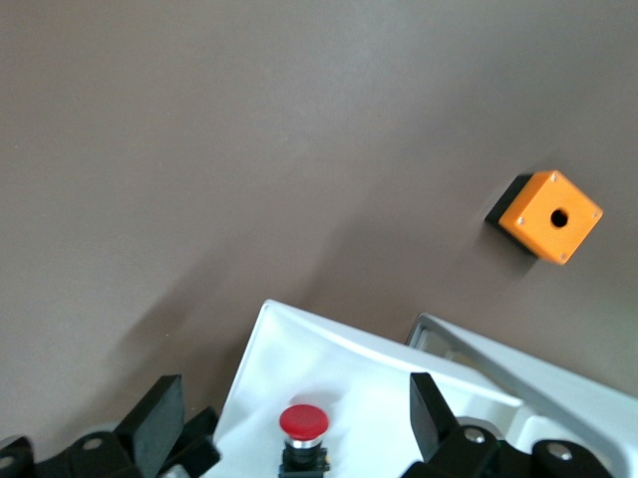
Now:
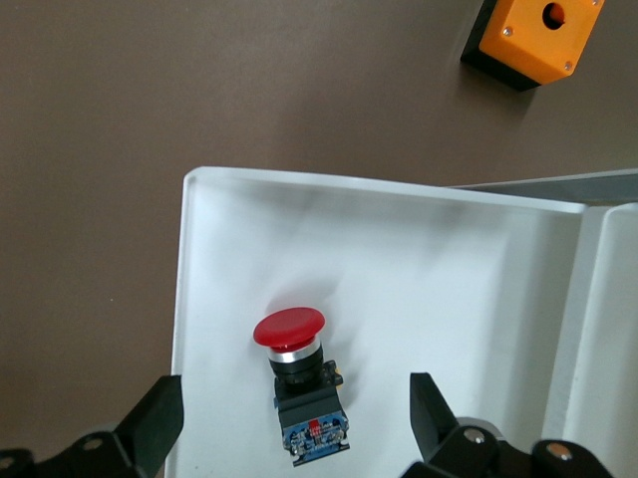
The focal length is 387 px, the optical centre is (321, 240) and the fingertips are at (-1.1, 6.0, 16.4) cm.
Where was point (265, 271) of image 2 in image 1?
[297, 375]
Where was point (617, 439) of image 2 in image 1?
out of view
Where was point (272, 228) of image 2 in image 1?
[313, 350]
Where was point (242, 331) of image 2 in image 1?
[270, 410]
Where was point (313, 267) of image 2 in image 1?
[330, 380]
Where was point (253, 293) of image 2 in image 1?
[285, 387]
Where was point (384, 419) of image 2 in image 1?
out of view
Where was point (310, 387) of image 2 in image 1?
[307, 467]
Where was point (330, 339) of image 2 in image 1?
[328, 432]
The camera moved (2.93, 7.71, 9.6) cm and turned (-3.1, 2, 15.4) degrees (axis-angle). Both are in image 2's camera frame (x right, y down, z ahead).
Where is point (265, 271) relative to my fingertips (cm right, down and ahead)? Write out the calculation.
Same point in image 1: (297, 375)
Lens distortion: small
Corrected for the turn = (297, 375) rotated by (3.1, -2, -15.4) degrees = (317, 356)
Parallax in y = 356 - 271 = 85 px
Pixels from centre = 356 - 240 = 116 px
Depth = (focal length * move down - pixels from centre * move ahead) / parallax = (387 * 7.71 - 116 * 9.6) / 85 = (2983.77 - 1113.6) / 85 = 1870.17 / 85 = 22.0 cm
Right of the camera = (x - centre x) * depth / focal length = (265 - 321) * 22.0 / 387 = -3.2 cm
Down from the camera = (y - centre y) * depth / focal length = (271 - 240) * 22.0 / 387 = 1.8 cm
From the fingertips = (right, down, depth) - fingertips = (-3.2, 1.8, 22.0) - (-1.1, 6.0, 16.4) = (-2.1, -4.2, 5.6) cm
If I closed now, would that point be between the fingertips? no
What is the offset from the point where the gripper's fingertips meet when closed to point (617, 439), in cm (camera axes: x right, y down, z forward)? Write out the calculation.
Same point in image 1: out of view, so can't triangulate
Depth ≈ 17.3 cm
Right of the camera ≈ 13.4 cm
Down from the camera ≈ 9.0 cm
From the fingertips = (right, down, depth) - fingertips = (13.4, 9.0, 17.3) - (-1.1, 6.0, 16.4) = (14.5, 3.0, 0.9) cm
If I closed now, would that point be between the fingertips? no
